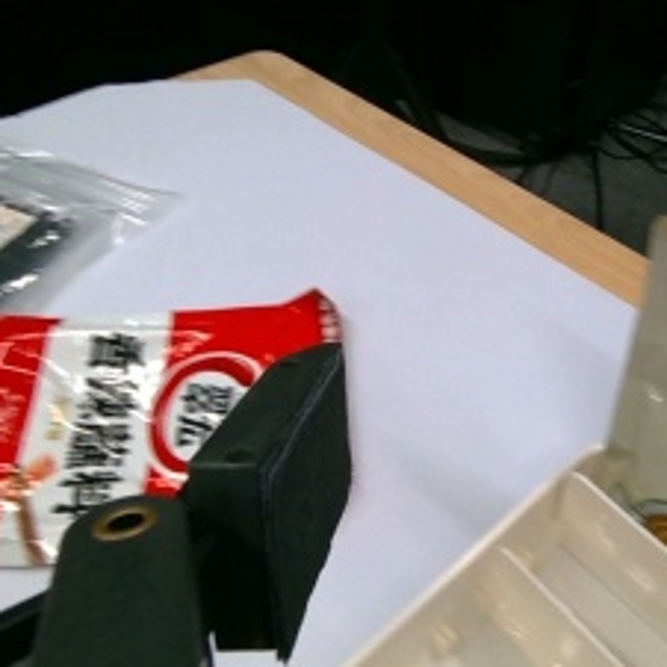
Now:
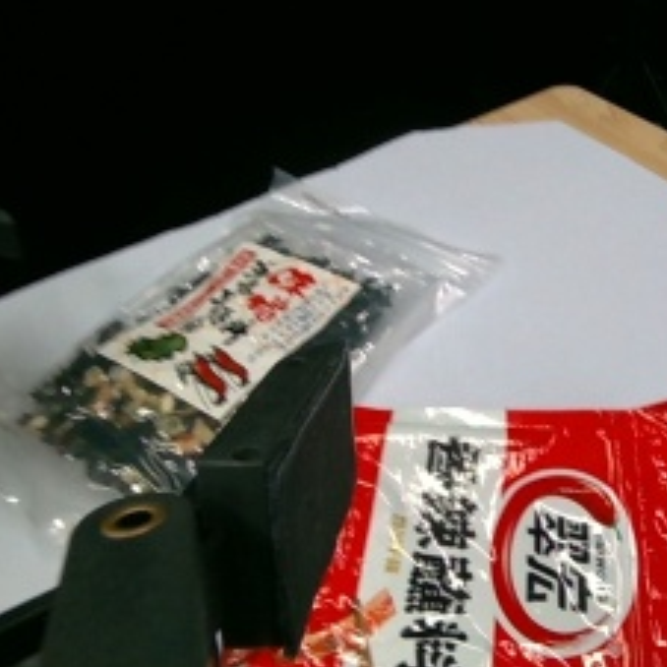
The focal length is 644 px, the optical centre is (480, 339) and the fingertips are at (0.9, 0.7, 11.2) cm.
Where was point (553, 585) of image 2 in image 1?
[198, 432]
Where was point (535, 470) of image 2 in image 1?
[194, 355]
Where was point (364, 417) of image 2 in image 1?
[33, 323]
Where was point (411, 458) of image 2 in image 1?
[76, 352]
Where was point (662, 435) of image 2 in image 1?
[301, 319]
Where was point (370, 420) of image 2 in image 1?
[38, 325]
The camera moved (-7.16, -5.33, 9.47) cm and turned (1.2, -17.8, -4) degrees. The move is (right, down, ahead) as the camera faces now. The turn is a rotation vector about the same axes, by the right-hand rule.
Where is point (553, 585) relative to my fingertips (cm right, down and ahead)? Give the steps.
Match in image 1: (198, 432)
Lens distortion: small
With the camera's turn undone = (198, 432) rotated by (-1.2, 17.8, 4) degrees = (408, 426)
Disparity in y = 426 - 585 = -159 px
Pixels from centre = 426 - 339 = 87 px
Depth = (focal length * move down - pixels from centre * move ahead) / disparity = (644 * (-5.33) - 87 * 9.47) / (-159) = (-3432.52 - 823.89) / (-159) = -4256.41 / (-159) = 26.8 cm
Right of the camera = (x - centre x) * depth / focal length = (553 - 480) * 26.8 / 644 = 3.0 cm
Down from the camera = (y - centre y) * depth / focal length = (585 - 339) * 26.8 / 644 = 10.2 cm
From the fingertips = (right, down, depth) - fingertips = (3.0, 10.2, 26.8) - (0.9, 0.7, 11.2) = (2.1, 9.5, 15.6) cm
Would closing now pinch that exact spot? no
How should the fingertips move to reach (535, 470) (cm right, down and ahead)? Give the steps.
Match in image 1: (194, 355)
Lens distortion: small
With the camera's turn undone = (194, 355) rotated by (-1.2, 17.8, 4) degrees = (410, 355)
Disparity in x = 410 - 535 = -125 px
Pixels from centre = 410 - 480 = -70 px
Depth = (focal length * move right - pixels from centre * move ahead) / disparity = (644 * (-7.16) - (-70) * 9.47) / (-125) = (-4611.04 - (-662.9)) / (-125) = -3948.14 / (-125) = 31.6 cm
Right of the camera = (x - centre x) * depth / focal length = (535 - 480) * 31.6 / 644 = 2.7 cm
Down from the camera = (y - centre y) * depth / focal length = (470 - 339) * 31.6 / 644 = 6.4 cm
From the fingertips = (right, down, depth) - fingertips = (2.7, 6.4, 31.6) - (0.9, 0.7, 11.2) = (1.8, 5.7, 20.4) cm
Would closing now pinch that exact spot? no
